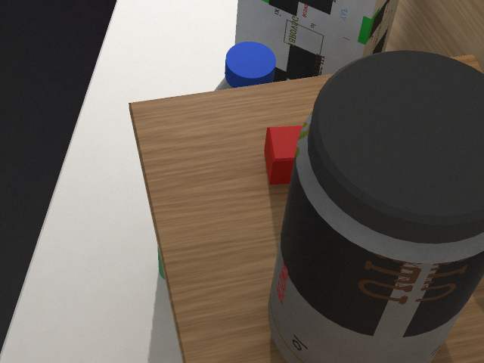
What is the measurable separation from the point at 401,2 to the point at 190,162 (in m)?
0.230

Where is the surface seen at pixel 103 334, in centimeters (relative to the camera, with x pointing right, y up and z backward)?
(-9.2, -10.1, -54.8)

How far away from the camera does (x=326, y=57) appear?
1.828 feet

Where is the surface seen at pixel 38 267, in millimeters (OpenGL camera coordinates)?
(-140, -59, -574)

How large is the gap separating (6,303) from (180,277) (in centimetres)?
124.3

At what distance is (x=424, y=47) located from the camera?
0.566 m

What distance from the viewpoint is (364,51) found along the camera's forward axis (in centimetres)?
54.1

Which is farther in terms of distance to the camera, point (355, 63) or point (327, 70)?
point (327, 70)

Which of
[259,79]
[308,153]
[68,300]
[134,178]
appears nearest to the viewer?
[308,153]

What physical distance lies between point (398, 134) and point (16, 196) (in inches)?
59.65

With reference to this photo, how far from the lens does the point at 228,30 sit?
2.358 ft

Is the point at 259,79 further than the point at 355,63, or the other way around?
the point at 259,79

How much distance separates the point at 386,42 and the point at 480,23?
111 millimetres

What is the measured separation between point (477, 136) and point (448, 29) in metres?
0.279

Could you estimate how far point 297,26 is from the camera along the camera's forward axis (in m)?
0.550

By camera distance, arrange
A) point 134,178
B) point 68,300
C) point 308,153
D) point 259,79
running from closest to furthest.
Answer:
point 308,153
point 259,79
point 68,300
point 134,178

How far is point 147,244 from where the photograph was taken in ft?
1.934

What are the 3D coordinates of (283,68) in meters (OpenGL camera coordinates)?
(0.030, 0.080, -0.587)

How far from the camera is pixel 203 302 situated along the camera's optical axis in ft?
1.276

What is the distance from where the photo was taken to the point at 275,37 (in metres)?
0.568

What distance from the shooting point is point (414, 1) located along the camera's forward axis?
56.3cm

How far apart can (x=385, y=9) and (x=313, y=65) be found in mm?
62
